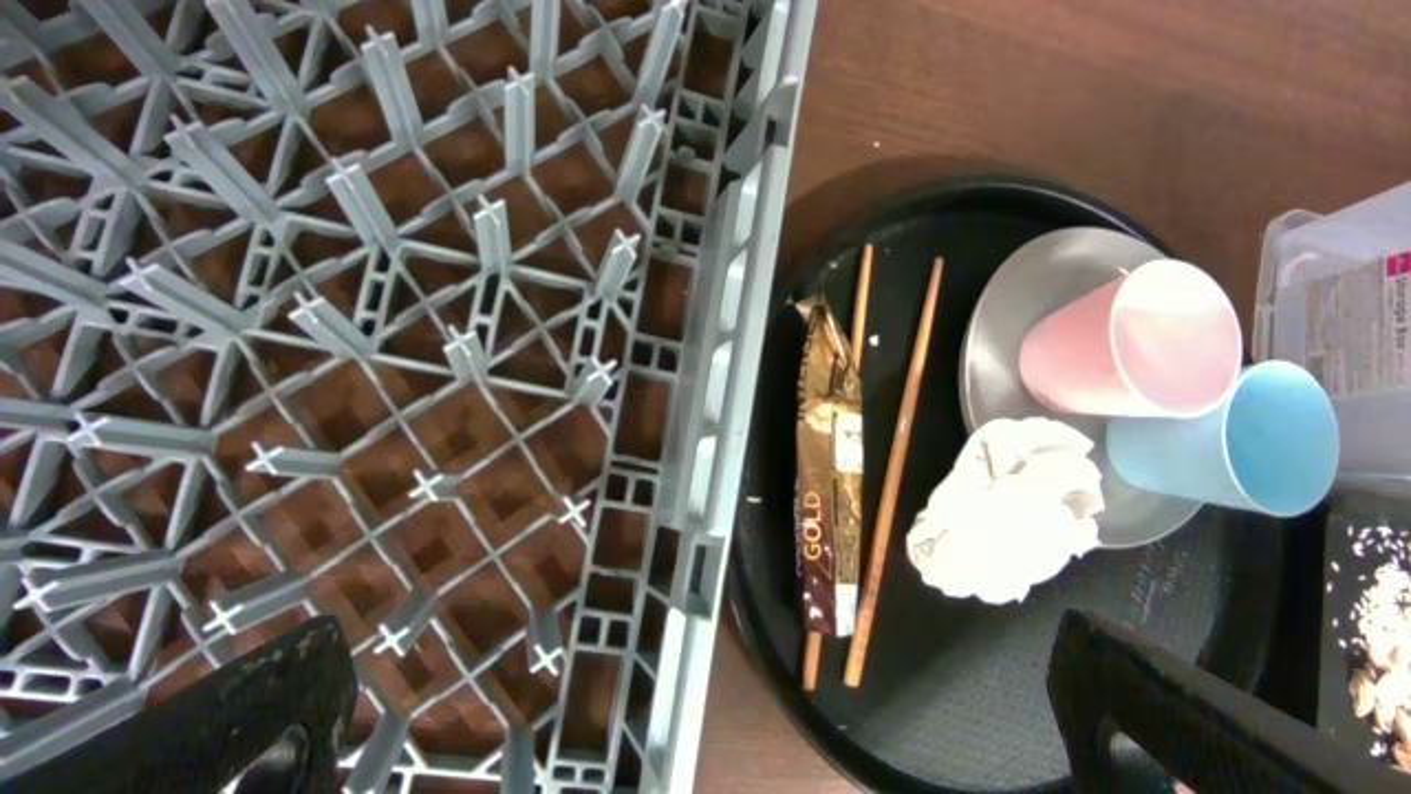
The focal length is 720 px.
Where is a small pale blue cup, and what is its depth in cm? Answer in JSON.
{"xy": [1246, 459], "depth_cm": 36.2}
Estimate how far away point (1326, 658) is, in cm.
40.0
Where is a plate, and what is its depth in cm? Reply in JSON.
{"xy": [1070, 261], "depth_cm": 41.8}
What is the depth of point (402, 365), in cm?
32.8
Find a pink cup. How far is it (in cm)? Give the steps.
Location: (1134, 353)
Opposite edges: (1132, 272), (1132, 415)
Size in the image = 415 - 272 = 143 px
Physical size ≈ 6.9 cm
Distance from the camera = focal length * physical size / size in the image = 720 * 6.9 / 143 = 34.7 cm
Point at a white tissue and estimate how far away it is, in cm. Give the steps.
Location: (1002, 528)
Opposite edges: (962, 596), (1075, 430)
Size in the image = sqrt((1075 - 962)^2 + (596 - 430)^2) = 201 px
Physical size ≈ 10.3 cm
Distance from the camera = focal length * physical size / size in the image = 720 * 10.3 / 201 = 36.9 cm
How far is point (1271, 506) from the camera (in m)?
0.345
